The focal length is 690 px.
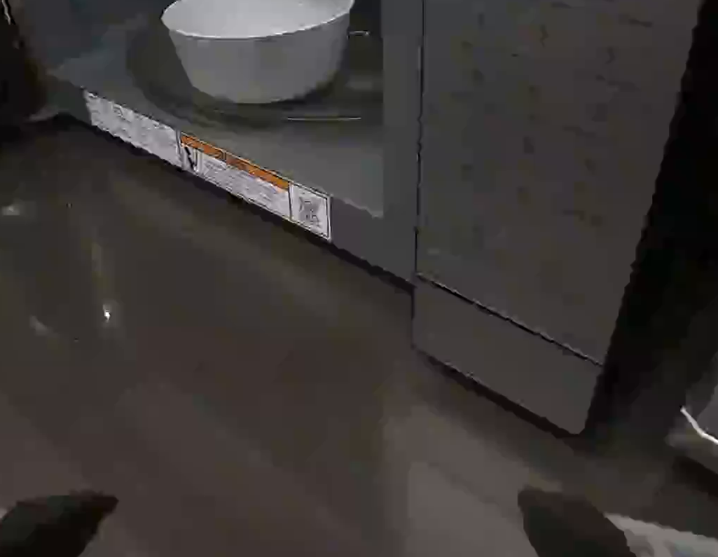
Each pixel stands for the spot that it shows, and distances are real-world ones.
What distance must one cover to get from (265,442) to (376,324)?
0.294ft

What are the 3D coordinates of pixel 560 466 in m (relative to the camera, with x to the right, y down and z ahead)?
(0.084, 0.076, 0.277)

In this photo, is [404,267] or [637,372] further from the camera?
[404,267]

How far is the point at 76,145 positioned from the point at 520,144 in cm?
40.5

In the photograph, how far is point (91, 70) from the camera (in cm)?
51.8

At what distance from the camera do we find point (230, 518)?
26.2 centimetres

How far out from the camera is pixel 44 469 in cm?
28.0

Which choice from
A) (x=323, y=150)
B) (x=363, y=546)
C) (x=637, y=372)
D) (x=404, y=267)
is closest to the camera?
(x=363, y=546)

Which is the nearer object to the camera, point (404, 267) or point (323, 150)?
point (404, 267)

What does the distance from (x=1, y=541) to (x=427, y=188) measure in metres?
0.204

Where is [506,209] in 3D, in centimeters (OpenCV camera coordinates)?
(5.1, -2.4, 23.9)

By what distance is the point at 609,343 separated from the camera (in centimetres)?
23.6

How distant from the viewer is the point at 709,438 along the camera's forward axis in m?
0.225

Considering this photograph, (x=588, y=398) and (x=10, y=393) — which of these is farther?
(x=10, y=393)

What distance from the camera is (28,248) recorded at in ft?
1.353

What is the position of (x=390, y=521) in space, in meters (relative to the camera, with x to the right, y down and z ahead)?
(0.013, 0.094, 0.259)

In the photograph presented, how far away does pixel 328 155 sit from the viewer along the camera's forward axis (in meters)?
0.388

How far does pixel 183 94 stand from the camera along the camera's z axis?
1.430ft

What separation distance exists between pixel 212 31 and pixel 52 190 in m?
0.157

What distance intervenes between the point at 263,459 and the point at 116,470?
0.211ft

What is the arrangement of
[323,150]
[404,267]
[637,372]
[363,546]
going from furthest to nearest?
[323,150]
[404,267]
[637,372]
[363,546]

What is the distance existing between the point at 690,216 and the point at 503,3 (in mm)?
95

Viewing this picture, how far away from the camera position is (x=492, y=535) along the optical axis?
254mm
